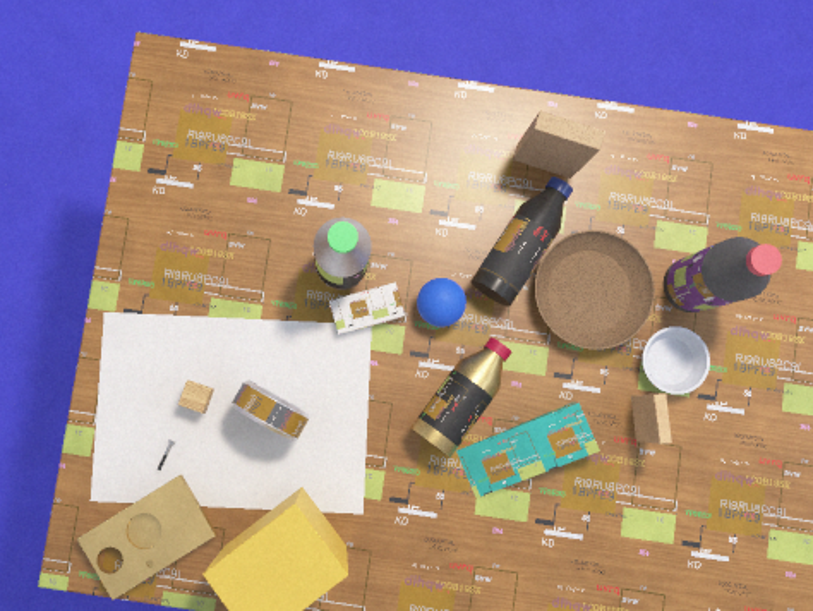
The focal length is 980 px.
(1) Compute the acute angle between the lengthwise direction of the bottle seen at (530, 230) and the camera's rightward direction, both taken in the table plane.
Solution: around 57°
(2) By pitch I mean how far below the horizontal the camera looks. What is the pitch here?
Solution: around 83°
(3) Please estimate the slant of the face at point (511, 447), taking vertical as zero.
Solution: around 75°
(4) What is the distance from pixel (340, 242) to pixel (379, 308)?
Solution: around 18.6 cm
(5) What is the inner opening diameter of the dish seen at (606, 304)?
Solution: around 13.5 cm
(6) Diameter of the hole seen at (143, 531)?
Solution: around 4.0 cm
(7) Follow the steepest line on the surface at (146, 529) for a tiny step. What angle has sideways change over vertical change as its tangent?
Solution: around 90°
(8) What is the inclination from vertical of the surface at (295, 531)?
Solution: around 90°
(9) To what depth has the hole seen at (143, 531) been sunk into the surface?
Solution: around 0.9 cm
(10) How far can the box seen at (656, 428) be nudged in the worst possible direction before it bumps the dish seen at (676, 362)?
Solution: around 1.3 cm
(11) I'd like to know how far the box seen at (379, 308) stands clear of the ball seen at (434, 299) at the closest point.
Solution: around 1.7 cm
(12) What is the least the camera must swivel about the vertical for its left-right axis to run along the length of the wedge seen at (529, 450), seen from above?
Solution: around 23°
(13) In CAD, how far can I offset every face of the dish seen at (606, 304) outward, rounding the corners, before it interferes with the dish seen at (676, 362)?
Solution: around 1.6 cm
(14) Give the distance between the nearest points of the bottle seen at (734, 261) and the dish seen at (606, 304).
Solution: around 2.0 cm
